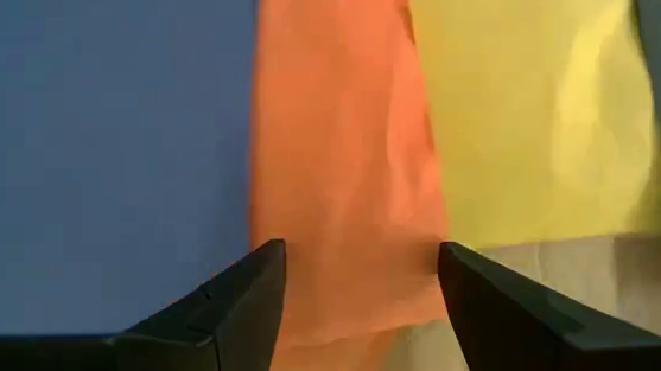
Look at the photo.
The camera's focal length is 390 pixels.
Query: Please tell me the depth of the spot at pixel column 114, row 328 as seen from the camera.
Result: Looks like 11.6 cm.
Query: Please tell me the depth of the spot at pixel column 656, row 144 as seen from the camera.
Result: Looks like 10.2 cm.
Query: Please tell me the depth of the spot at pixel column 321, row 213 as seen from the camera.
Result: Looks like 10.9 cm.
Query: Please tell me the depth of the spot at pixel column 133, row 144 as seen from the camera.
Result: Looks like 11.5 cm.
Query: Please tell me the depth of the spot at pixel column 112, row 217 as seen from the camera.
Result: Looks like 11.5 cm.
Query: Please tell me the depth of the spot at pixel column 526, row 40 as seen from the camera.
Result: Looks like 10.5 cm.
